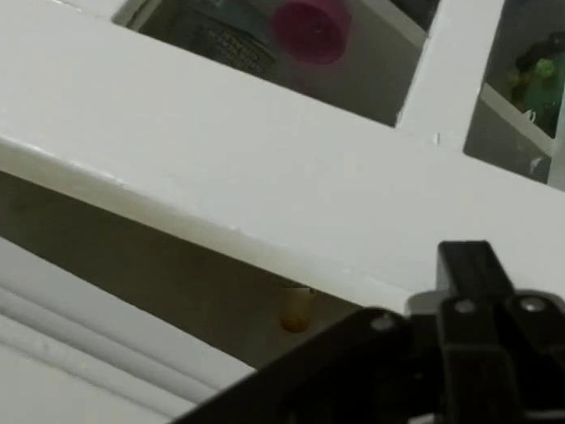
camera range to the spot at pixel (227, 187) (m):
0.18
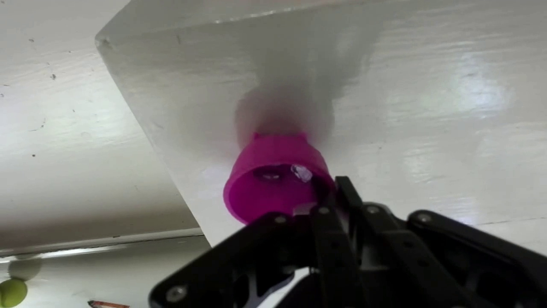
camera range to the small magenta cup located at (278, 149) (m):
0.16
